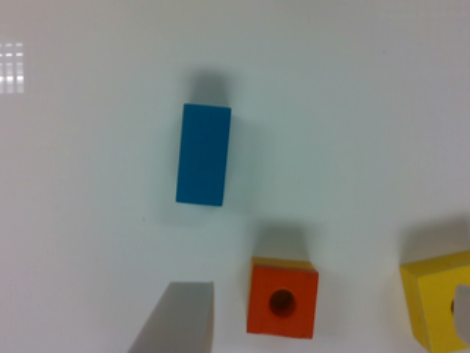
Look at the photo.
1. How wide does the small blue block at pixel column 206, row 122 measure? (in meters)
It's about 0.027 meters across.
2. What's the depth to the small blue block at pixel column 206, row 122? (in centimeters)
About 27.3 centimeters from the camera.
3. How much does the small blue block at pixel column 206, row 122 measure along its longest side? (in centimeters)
I'd say 6.0 centimeters.
